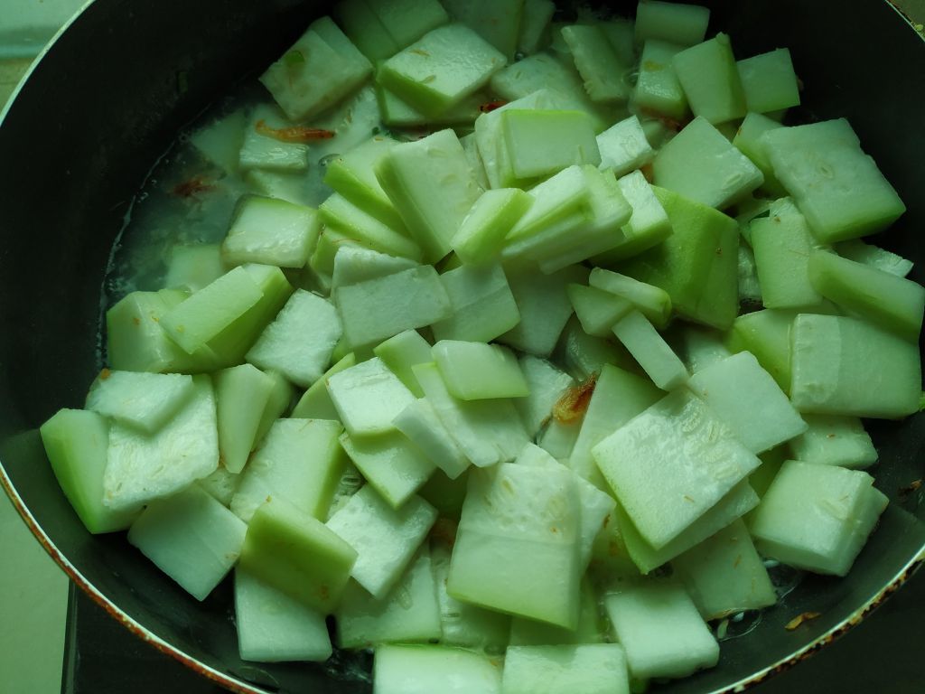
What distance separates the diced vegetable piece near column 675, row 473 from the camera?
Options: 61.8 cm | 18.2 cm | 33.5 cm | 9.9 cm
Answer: 33.5 cm
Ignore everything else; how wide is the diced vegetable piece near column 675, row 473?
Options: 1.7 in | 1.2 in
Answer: 1.2 in
